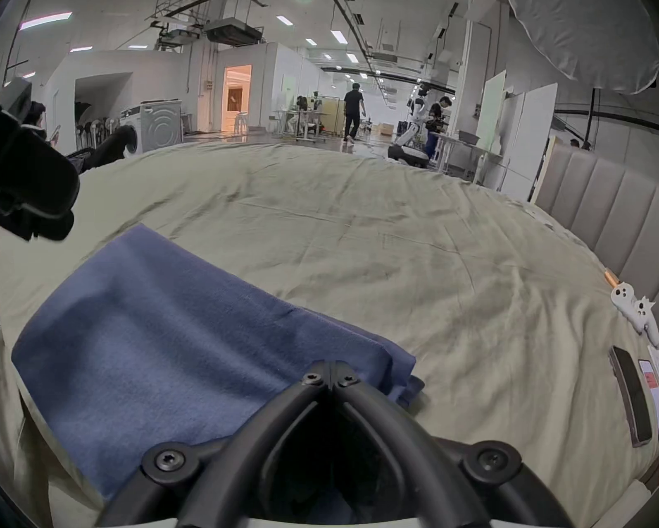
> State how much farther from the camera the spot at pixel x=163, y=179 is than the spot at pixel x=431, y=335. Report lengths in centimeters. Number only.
26.4
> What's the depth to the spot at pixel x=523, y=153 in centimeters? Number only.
207.6
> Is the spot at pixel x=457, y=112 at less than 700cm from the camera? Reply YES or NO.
YES
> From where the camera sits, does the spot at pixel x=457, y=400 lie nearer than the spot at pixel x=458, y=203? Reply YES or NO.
YES
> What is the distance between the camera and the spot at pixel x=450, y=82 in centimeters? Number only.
488.8
